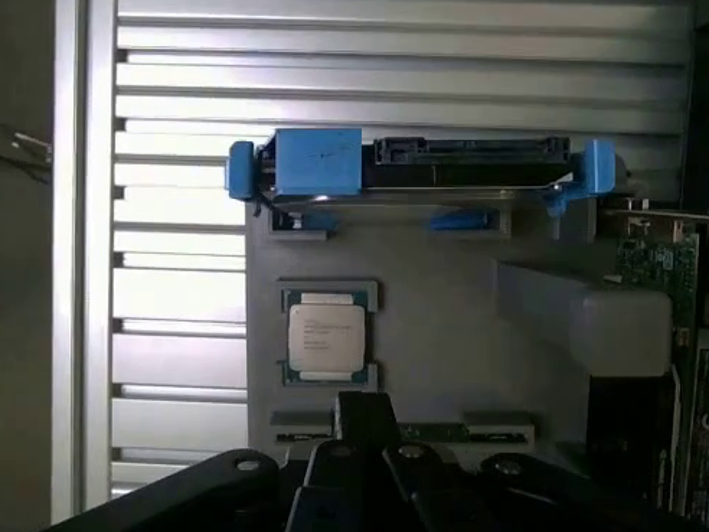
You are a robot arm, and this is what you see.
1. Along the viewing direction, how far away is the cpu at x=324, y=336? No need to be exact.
0.31 m
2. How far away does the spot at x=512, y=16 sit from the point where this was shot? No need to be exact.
0.33 m
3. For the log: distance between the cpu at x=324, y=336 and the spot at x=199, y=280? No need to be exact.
0.08 m
